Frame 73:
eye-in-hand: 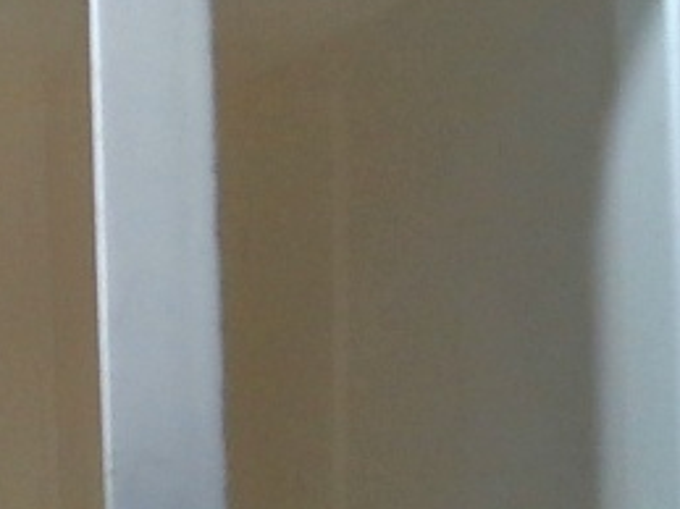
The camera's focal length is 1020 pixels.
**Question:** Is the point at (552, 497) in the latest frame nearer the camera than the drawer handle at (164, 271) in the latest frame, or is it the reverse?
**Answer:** drawer handle at (164, 271) in the latest frame

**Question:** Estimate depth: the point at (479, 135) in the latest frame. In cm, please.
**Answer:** 16.7

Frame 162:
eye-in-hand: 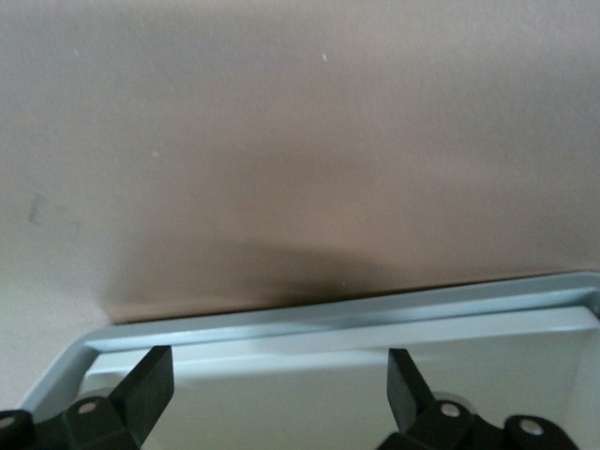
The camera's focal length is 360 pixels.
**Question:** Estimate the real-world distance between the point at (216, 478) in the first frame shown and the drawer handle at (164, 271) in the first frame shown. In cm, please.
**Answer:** 2.2

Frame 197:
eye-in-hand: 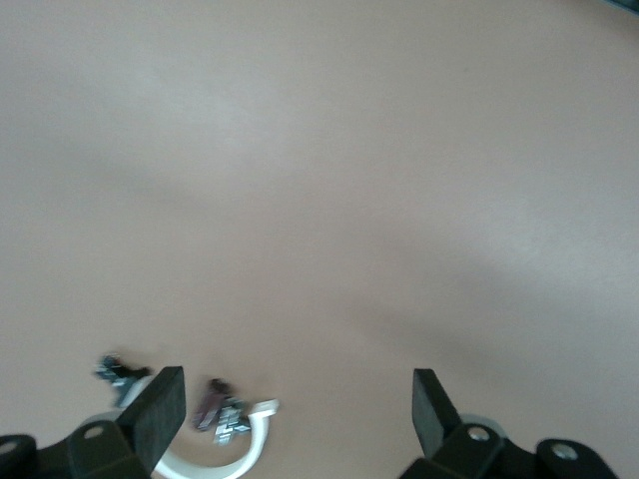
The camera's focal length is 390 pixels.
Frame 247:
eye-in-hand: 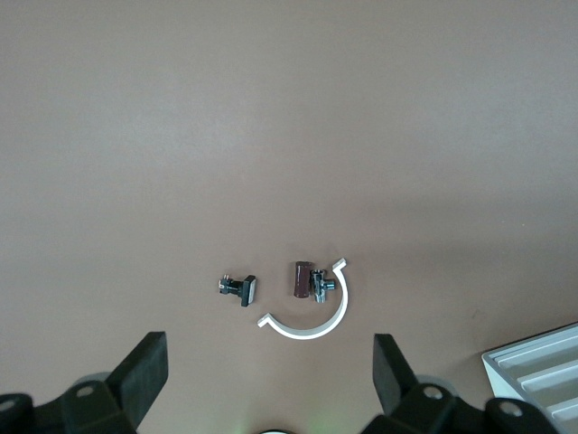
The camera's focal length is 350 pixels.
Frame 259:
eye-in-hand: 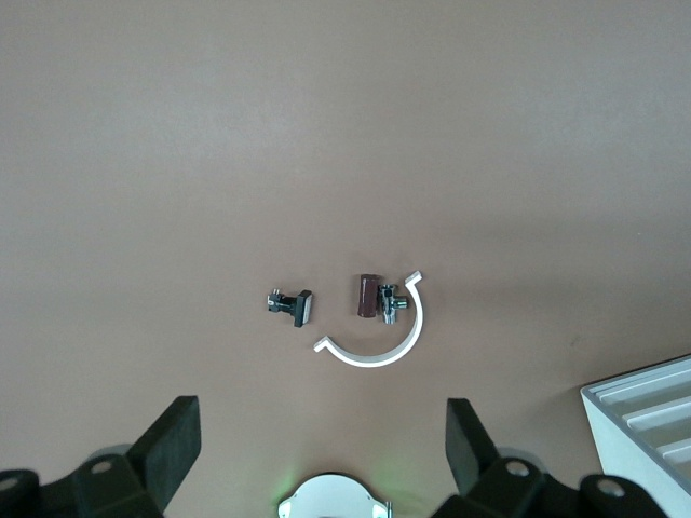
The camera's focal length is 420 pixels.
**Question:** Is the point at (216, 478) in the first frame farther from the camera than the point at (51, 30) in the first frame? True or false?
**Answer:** False.

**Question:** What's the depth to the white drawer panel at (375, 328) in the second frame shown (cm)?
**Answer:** 17.4

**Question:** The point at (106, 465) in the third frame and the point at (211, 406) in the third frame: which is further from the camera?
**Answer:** point at (211, 406) in the third frame

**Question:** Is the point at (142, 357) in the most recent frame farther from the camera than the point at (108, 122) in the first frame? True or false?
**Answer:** True.

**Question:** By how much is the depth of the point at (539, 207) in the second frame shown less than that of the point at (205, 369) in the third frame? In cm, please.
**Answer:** 34.6

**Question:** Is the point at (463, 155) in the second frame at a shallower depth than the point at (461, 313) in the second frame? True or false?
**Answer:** True.

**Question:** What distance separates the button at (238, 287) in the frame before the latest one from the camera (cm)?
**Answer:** 63.8

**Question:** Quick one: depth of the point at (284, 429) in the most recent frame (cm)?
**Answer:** 70.2

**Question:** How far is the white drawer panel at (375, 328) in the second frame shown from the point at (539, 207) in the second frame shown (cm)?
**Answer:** 8.9

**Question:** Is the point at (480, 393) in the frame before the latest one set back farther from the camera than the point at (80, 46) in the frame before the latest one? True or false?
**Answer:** True.

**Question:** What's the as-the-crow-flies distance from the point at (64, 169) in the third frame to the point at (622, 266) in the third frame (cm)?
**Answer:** 67.4

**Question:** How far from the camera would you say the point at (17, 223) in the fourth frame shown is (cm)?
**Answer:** 64.6

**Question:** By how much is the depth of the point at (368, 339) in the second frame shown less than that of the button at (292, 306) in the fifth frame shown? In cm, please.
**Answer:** 45.9

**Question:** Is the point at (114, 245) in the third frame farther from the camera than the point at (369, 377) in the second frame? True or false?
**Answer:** True.

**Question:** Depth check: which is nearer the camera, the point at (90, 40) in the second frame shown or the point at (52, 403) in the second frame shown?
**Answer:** point at (90, 40) in the second frame shown

